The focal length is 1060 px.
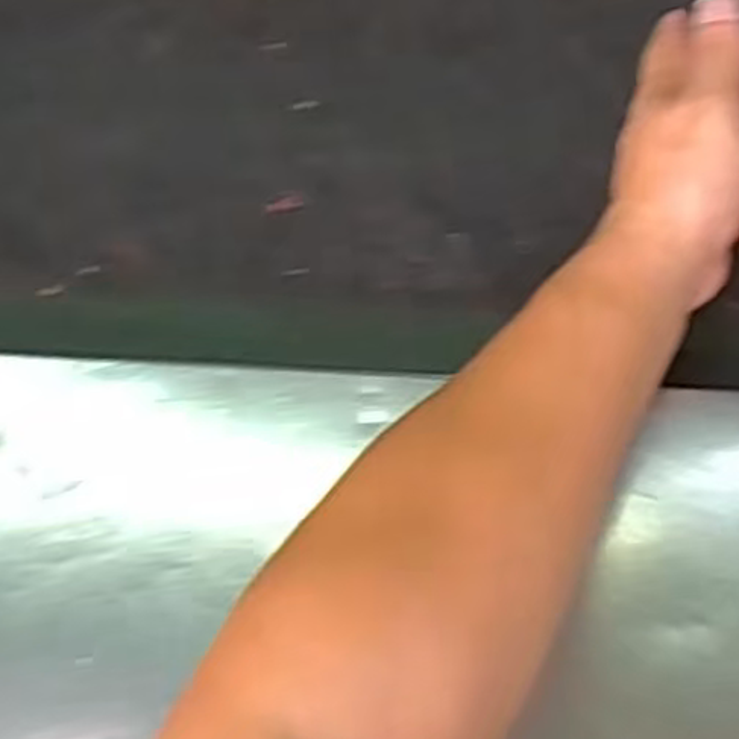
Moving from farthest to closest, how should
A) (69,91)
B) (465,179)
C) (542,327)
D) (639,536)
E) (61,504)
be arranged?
(69,91) → (465,179) → (61,504) → (639,536) → (542,327)

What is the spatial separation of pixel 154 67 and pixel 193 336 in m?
0.19

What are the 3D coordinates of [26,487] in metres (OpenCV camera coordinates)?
(-0.137, 0.046, 0.466)

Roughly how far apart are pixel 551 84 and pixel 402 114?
8.5 centimetres

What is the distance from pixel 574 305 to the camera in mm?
377

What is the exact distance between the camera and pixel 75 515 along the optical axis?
45.6cm

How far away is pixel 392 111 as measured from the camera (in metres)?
0.57

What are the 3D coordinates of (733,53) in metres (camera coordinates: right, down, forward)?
(0.145, -0.126, 0.400)

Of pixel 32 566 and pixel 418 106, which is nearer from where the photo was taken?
pixel 32 566

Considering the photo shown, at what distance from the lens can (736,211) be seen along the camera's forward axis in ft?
1.32

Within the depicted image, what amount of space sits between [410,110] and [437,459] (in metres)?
0.29

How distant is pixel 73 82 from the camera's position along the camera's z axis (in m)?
0.61

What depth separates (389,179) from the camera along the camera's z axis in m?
0.55

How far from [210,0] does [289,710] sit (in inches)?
17.73

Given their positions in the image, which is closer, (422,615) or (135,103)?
(422,615)

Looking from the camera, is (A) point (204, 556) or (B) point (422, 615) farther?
(A) point (204, 556)

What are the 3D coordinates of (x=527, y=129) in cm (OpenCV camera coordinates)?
(8.4, -12.9, 55.5)

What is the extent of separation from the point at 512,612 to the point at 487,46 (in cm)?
36.6

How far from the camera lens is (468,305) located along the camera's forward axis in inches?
20.12

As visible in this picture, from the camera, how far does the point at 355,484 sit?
0.33 m

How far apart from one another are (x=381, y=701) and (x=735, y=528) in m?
0.18

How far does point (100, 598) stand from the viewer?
0.44 meters

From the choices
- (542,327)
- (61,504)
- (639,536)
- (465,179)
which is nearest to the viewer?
(542,327)
